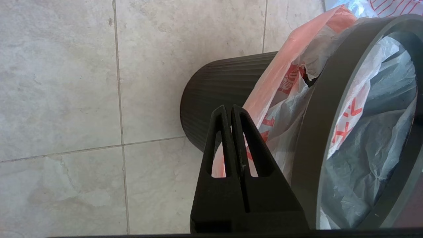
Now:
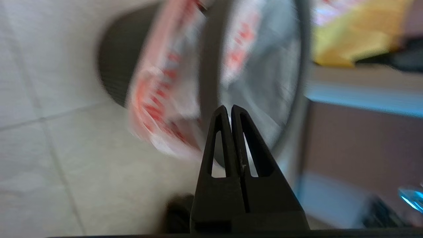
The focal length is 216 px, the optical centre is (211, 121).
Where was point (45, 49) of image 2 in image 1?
[141, 86]
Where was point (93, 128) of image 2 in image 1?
[161, 160]
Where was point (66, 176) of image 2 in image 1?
[129, 199]
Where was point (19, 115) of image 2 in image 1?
[108, 139]
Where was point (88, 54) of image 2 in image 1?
[172, 93]
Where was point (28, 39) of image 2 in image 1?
[131, 78]
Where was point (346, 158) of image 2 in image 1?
out of view
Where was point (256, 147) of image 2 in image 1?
on the gripper
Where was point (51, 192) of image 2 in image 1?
[114, 212]
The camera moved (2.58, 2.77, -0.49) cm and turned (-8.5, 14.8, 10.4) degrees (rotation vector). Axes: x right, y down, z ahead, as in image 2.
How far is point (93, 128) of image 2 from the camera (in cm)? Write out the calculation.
Same point in image 1: (161, 160)
Lens distortion: small
With the camera's turn undone = (161, 160) rotated by (8.5, -14.8, -10.4) degrees = (105, 144)
Shift in y = 144 - 128 = 16 px
Pixels from centre = 144 - 121 = 23 px
Depth = (focal length × move down - pixels from centre × move ahead) / shift = (216 × 2.77 - 23 × (-0.49)) / 16 = (598.32 - (-11.27)) / 16 = 609.59 / 16 = 38.1 cm
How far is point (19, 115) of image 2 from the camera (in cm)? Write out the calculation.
Same point in image 1: (108, 139)
Lens distortion: small
With the camera's turn undone = (108, 139) rotated by (8.5, -14.8, -10.4) degrees = (33, 134)
Shift in y = 134 - 115 = 19 px
Pixels from centre = 134 - 121 = 13 px
Depth = (focal length × move down - pixels from centre × move ahead) / shift = (216 × 2.77 - 13 × (-0.49)) / 19 = (598.32 - (-6.37)) / 19 = 604.69 / 19 = 31.8 cm
